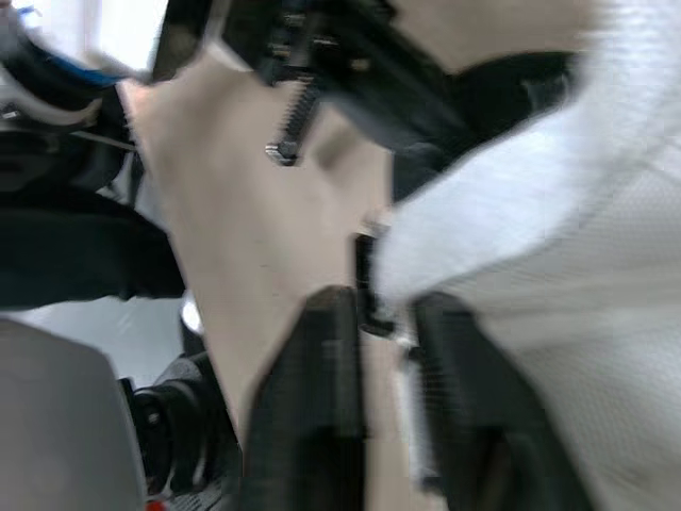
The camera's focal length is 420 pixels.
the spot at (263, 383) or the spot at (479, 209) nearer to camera The spot at (263, 383)
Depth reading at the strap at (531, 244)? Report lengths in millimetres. Approx. 83 mm
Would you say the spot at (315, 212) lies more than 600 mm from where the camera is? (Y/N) N
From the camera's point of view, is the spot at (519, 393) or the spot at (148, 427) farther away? The spot at (148, 427)
